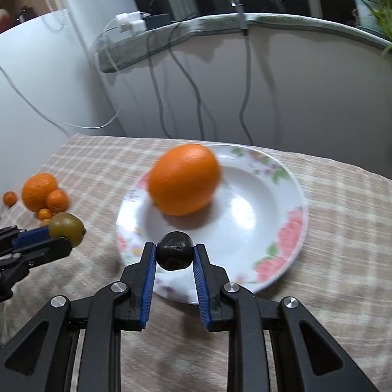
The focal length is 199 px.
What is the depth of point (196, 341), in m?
0.127
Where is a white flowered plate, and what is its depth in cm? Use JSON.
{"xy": [276, 222], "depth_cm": 15.7}
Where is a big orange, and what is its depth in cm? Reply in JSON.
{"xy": [183, 179], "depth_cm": 16.8}
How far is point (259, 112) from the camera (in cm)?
37.9
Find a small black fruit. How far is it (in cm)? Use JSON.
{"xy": [174, 250], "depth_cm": 11.3}
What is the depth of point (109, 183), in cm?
29.3
